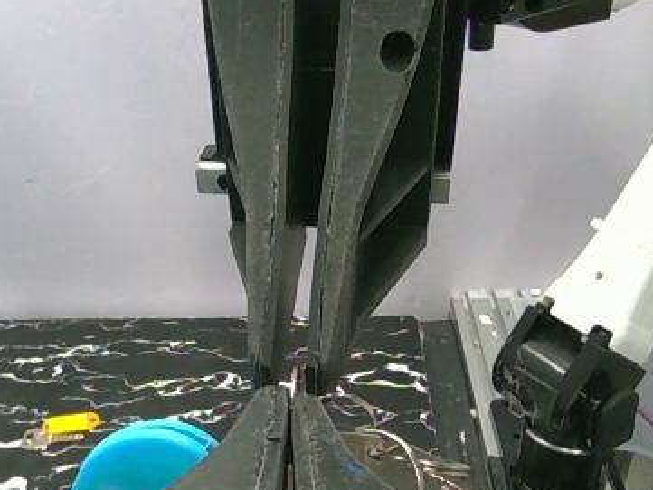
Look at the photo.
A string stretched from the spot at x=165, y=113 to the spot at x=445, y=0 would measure 552mm.
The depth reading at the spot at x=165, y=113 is 695mm.
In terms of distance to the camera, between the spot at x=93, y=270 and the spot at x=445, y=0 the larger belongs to the spot at x=93, y=270.
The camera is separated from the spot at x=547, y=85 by 689mm.
